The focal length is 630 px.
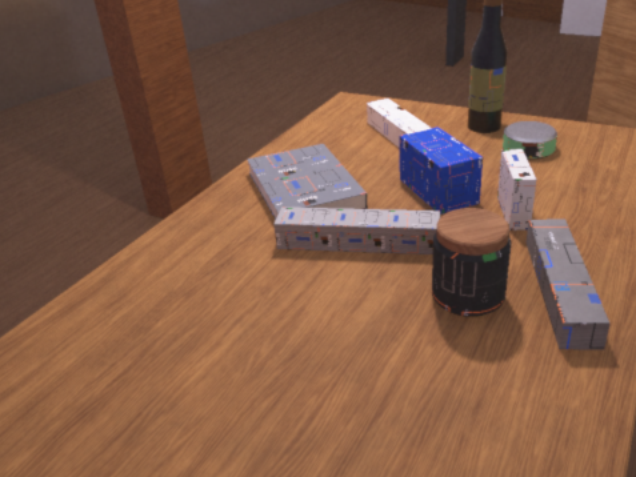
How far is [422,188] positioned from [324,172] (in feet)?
0.505

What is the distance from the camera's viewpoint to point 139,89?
2.021 m

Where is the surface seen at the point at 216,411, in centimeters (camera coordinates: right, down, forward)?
(-9.8, 16.7, 61.4)

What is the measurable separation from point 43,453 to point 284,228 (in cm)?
38.0

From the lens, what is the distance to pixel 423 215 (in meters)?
0.814

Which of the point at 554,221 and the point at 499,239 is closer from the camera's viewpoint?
the point at 499,239

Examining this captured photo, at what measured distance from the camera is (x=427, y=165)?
2.907 ft

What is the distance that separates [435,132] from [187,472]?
610 mm

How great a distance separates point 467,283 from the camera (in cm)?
66.9

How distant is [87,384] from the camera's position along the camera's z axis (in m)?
0.659

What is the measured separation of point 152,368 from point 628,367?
48.8 cm

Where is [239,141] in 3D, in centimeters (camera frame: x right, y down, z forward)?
(-35.0, -43.2, 283.3)

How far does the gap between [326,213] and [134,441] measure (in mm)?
377

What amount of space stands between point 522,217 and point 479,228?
0.615 ft

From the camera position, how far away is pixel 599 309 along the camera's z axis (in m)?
0.637

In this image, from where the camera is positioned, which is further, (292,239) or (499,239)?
(292,239)

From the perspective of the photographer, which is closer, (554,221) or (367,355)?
(367,355)

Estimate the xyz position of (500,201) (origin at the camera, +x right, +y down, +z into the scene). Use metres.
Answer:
(0.262, -0.053, 0.893)

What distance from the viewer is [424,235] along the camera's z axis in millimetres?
793

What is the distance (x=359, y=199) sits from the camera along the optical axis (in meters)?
0.909

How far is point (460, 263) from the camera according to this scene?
25.92 inches
